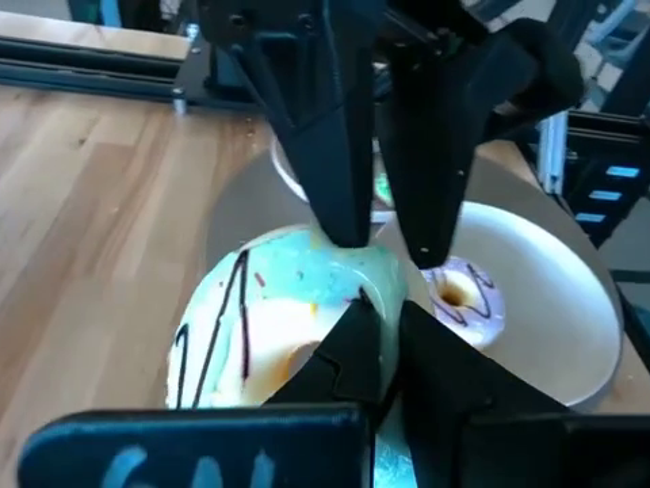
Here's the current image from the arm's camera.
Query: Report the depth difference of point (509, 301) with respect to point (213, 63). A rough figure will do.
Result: about -16 centimeters
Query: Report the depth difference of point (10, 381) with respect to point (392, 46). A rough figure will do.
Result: about 13 centimeters
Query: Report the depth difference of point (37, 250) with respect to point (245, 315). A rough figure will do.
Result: about 24 centimeters
